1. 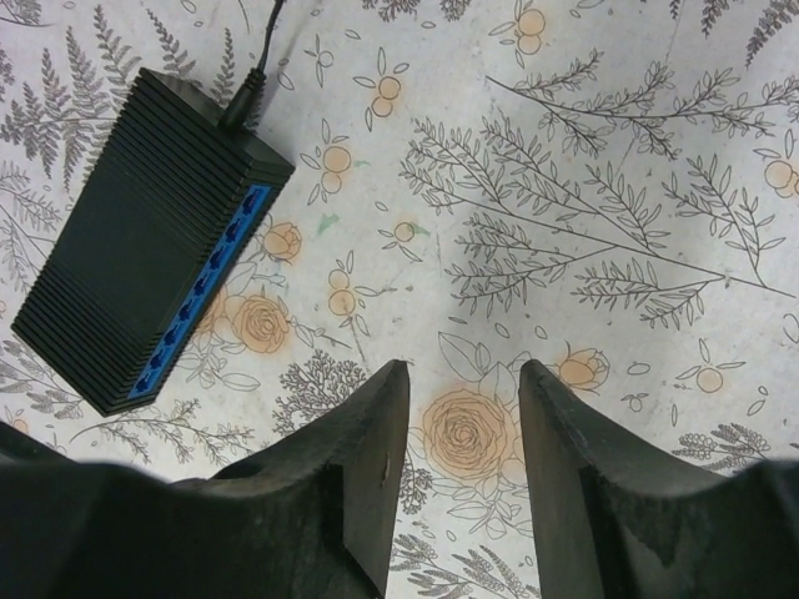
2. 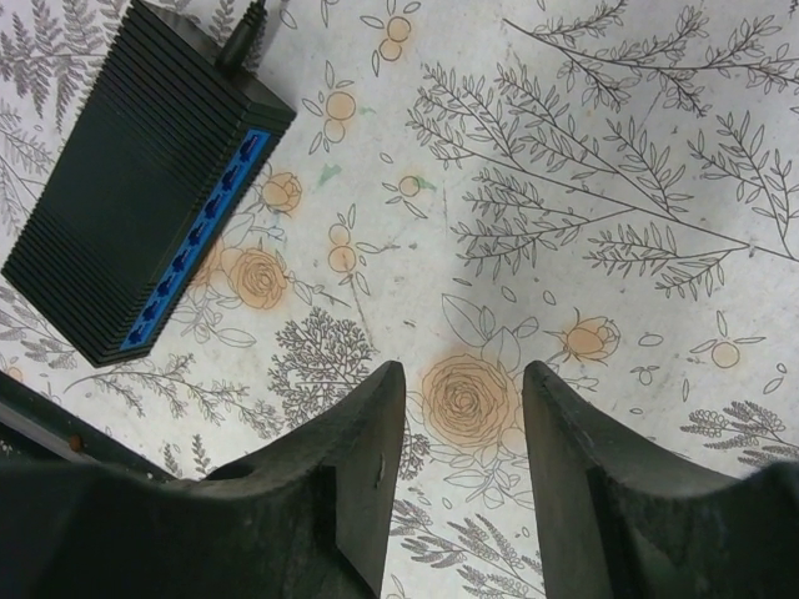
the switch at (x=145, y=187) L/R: Left
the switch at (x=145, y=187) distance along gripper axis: 9.2cm
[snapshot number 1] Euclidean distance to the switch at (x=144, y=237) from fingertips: 16.2cm
